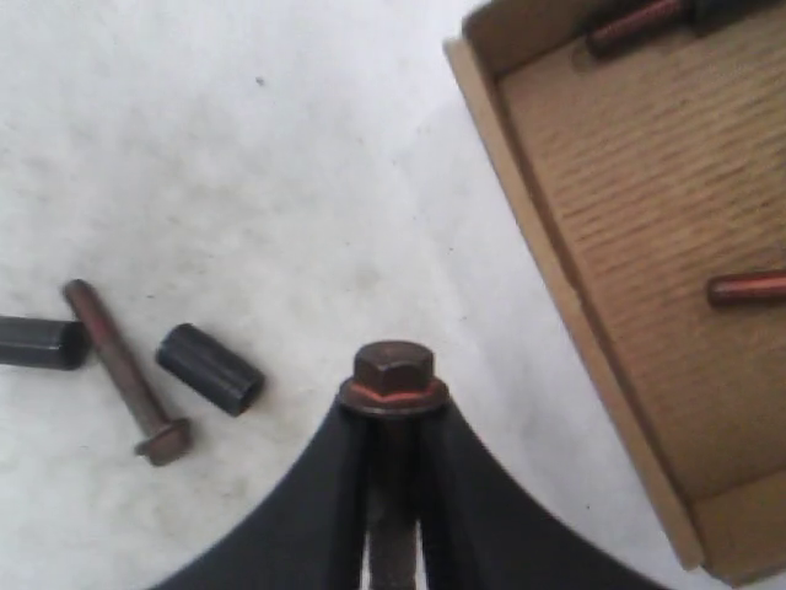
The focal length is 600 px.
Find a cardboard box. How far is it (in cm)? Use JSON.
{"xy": [640, 162], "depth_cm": 18.9}
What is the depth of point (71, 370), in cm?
22.7
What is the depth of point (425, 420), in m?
0.102
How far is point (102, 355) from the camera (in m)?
0.216
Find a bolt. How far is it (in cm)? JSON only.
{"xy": [167, 436], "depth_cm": 20.6}
